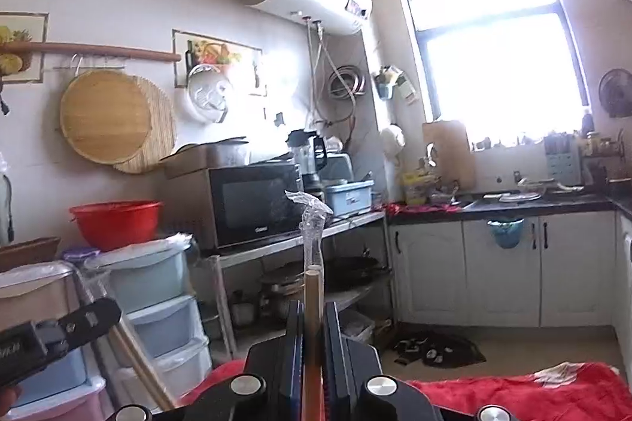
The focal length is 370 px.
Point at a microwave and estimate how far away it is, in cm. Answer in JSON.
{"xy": [226, 206], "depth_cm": 114.9}
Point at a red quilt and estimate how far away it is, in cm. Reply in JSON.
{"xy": [579, 408], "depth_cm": 37.9}
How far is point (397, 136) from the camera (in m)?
2.26
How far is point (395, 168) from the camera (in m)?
2.34
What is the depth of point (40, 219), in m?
0.96
